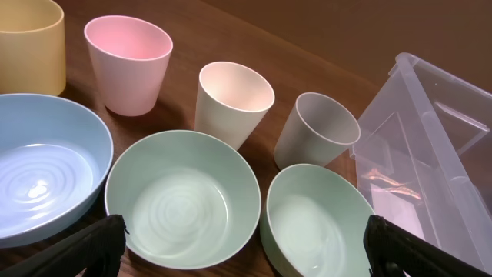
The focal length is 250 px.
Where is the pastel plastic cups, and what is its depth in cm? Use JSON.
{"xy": [126, 62], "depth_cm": 21.5}
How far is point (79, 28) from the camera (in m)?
0.36
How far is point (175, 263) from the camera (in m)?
0.20
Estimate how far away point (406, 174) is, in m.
0.25
